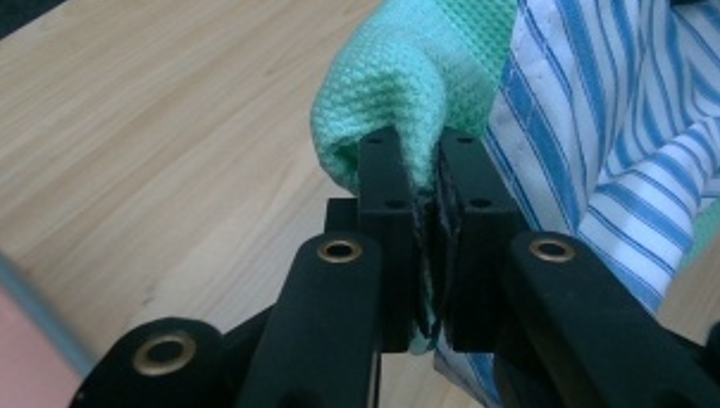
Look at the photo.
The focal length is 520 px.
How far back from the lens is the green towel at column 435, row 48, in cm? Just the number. 11.4
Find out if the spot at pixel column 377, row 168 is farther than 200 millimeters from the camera No.
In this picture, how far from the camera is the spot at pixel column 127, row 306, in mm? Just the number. 260
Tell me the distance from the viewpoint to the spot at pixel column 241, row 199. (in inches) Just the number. 11.3
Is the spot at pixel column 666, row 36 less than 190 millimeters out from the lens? Yes.
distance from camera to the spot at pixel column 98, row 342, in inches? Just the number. 9.9
